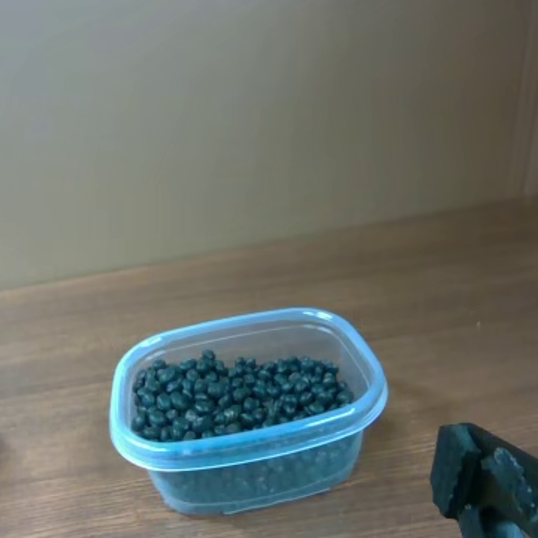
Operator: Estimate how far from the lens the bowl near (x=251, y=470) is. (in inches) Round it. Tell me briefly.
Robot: The range from the camera to the bowl near (x=251, y=470) is 10 inches.
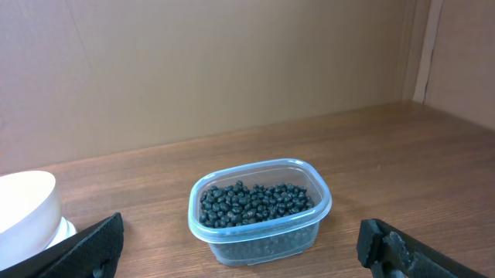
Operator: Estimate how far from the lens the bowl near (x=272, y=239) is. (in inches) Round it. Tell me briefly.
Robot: The range from the camera to the bowl near (x=272, y=239) is 10 inches.
